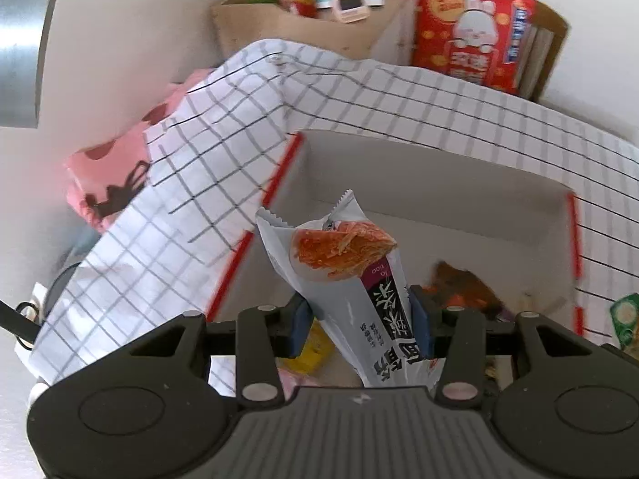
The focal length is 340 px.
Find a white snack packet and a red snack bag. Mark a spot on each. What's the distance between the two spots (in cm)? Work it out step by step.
White snack packet: at (337, 259), depth: about 12.3 cm
Red snack bag: at (471, 31), depth: about 84.3 cm
Difference across the image: about 62.2 cm
Depth difference = 84.3 - 12.3 = 72.0 cm
Distance = sqrt(difference across the image^2 + depth difference^2) = sqrt(62.2^2 + 72.0^2) = 95.1 cm
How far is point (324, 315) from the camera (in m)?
0.125
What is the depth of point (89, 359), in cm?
24.6
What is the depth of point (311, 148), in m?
0.331
